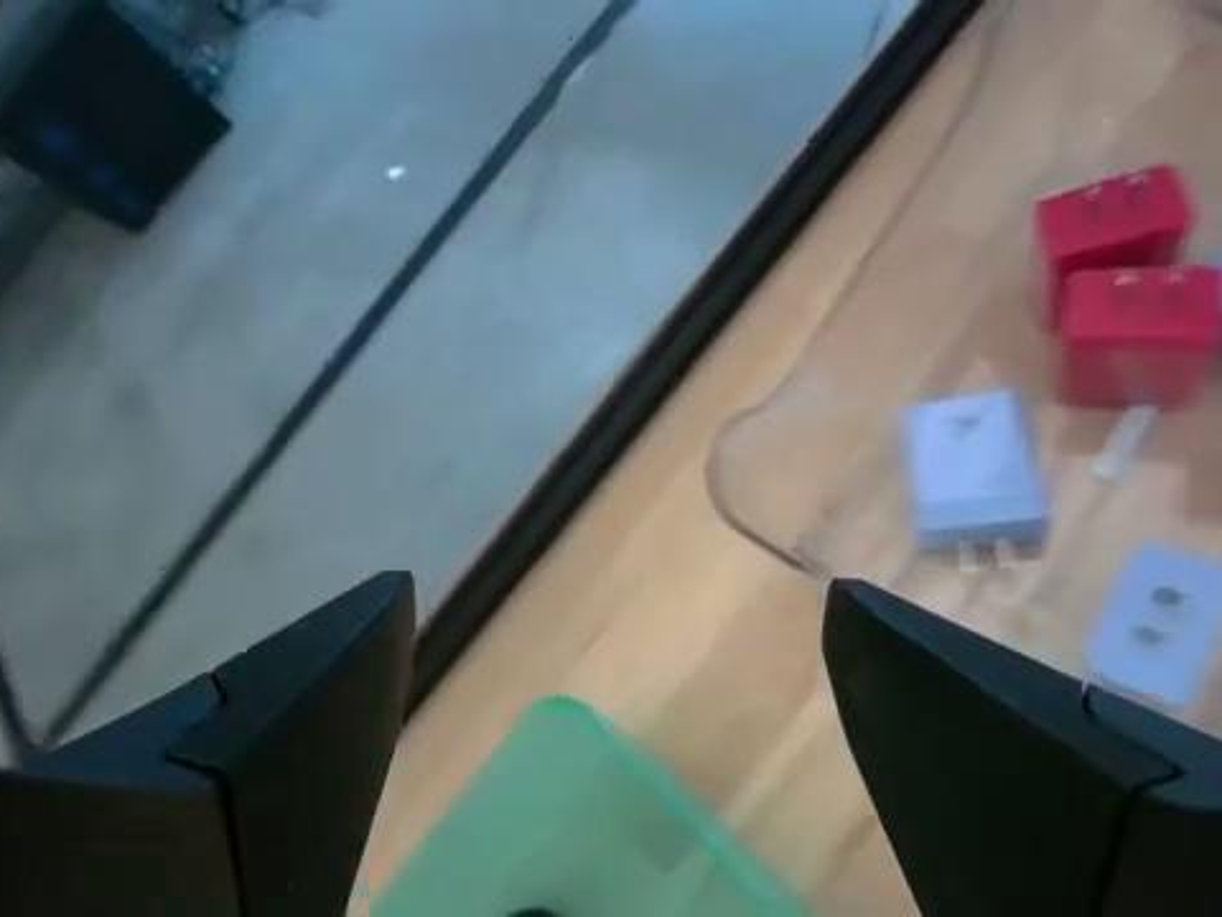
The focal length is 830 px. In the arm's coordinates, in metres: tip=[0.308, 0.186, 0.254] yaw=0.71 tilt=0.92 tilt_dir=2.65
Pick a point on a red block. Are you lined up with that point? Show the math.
Red block: at (1139, 317)
Where the gripper would land if it went straight down: (858, 803)
Offset right in the picture: about 0.127 m
Offset up in the picture: about 0.145 m
Picture right, in the arm's axes = (cos(yaw), sin(yaw)) = (cos(0.71), sin(0.71)) = (0.758, 0.652)
Picture up, in the arm's axes = (-sin(yaw), cos(yaw)) = (-0.652, 0.758)
Move = offset right * picture right + offset up * picture up = 0.127 * (0.758, 0.652) + 0.145 * (-0.652, 0.758) = (0.002, 0.193) m
New position = tip + move = (0.308, 0.186) + (0.002, 0.193) = (0.310, 0.379) m
Length of the move = sqrt(0.002^2 + 0.193^2) = 0.193 m
Lined up (within 0.02 m)? 0.193 >= 0.02, so no
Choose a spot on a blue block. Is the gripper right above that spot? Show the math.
Blue block: at (981, 505)
Where the gripper would land if it went straight down: (858, 803)
Offset right in the picture: about 0.066 m
Offset up in the picture: about 0.098 m
Picture right, in the arm's axes = (cos(yaw), sin(yaw)) = (cos(0.71), sin(0.71)) = (0.758, 0.652)
Picture up, in the arm's axes = (-sin(yaw), cos(yaw)) = (-0.652, 0.758)
Move = offset right * picture right + offset up * picture up = 0.066 * (0.758, 0.652) + 0.098 * (-0.652, 0.758) = (-0.014, 0.117) m
New position = tip + move = (0.308, 0.186) + (-0.014, 0.117) = (0.294, 0.303) m
Length of the move = sqrt((-0.014)^2 + 0.117^2) = 0.118 m
Lined up (within 0.02 m)? 0.118 >= 0.02, so no
